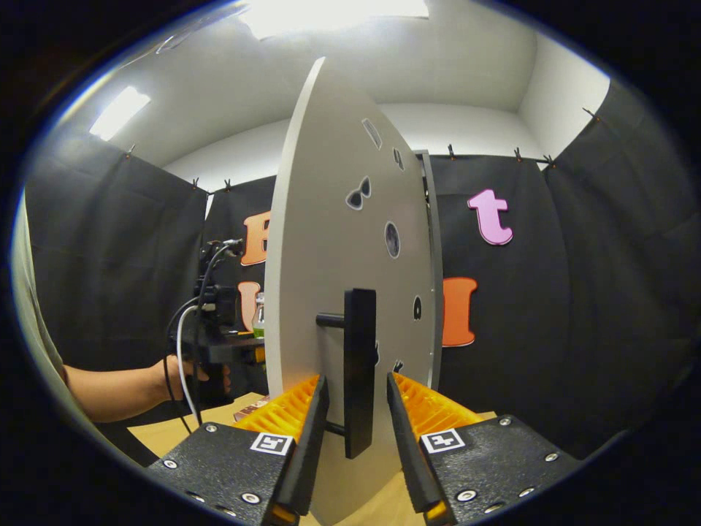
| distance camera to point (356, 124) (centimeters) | 22 |
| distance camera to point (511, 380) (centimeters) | 60 |
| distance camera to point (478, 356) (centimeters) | 65 |
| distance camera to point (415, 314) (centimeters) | 30 |
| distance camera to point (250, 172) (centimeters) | 149 |
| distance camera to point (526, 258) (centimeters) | 68 |
